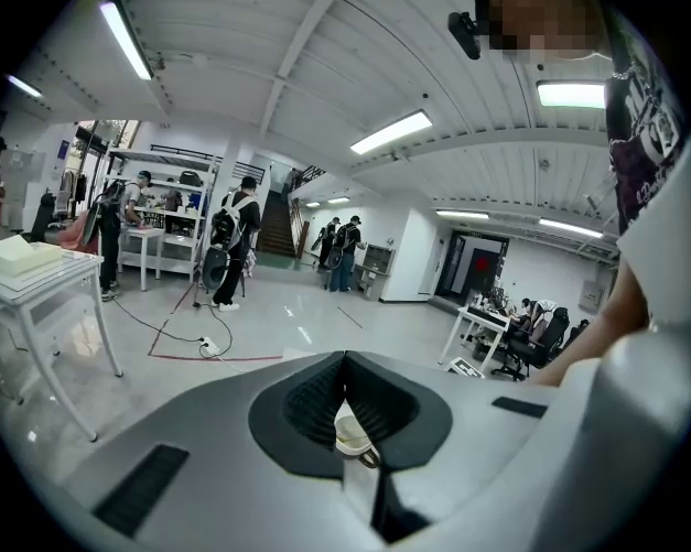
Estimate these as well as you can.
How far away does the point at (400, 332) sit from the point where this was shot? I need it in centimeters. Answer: 256.4 centimeters.
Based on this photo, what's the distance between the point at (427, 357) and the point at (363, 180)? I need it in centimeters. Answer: 386.1 centimeters.
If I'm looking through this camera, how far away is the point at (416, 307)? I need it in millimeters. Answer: 4230 millimeters.
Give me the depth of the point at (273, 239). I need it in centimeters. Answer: 483.0 centimeters.
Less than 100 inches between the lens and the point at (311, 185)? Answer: No.
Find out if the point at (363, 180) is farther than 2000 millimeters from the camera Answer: Yes.
